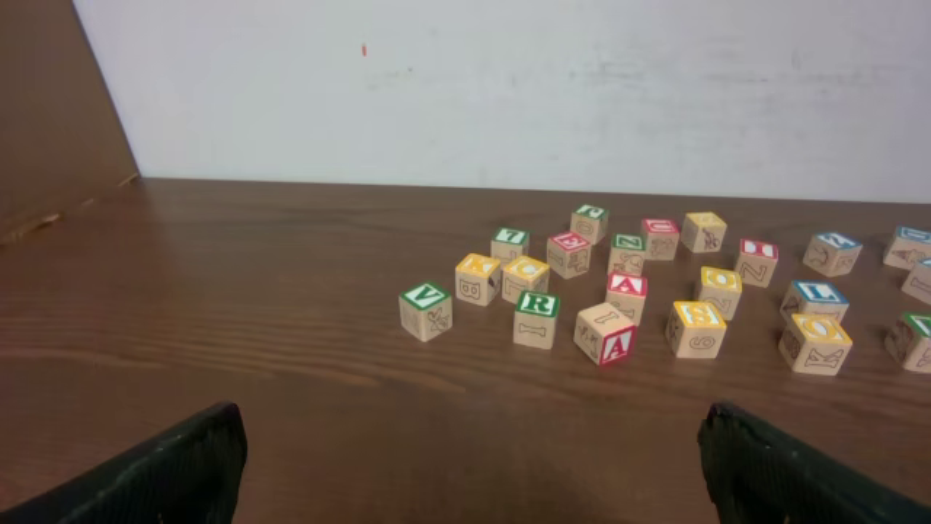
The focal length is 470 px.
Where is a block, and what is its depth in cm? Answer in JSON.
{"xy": [425, 300], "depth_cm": 36.0}
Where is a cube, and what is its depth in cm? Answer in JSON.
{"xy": [816, 344], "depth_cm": 32.0}
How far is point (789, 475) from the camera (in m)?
0.070
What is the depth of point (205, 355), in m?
0.355
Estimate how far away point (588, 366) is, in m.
0.341
